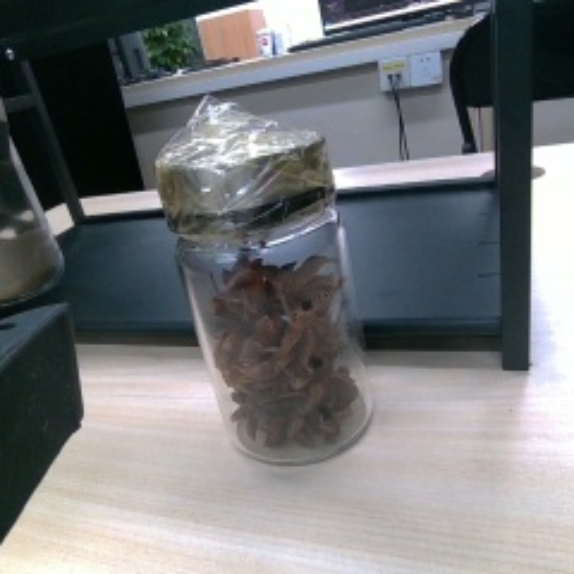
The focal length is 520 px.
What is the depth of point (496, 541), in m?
0.167
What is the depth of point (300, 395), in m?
0.201
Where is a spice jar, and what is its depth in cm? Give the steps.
Location: (276, 297)
Opposite edges: (230, 106), (301, 463)
Apparent size = sqrt((301 - 230)**2 + (463 - 106)**2) = 364 px
True size ~ 14.1 cm
Distance = focal length * true size / apparent size = 520 * 14.1 / 364 = 20.1 cm
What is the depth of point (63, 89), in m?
1.535
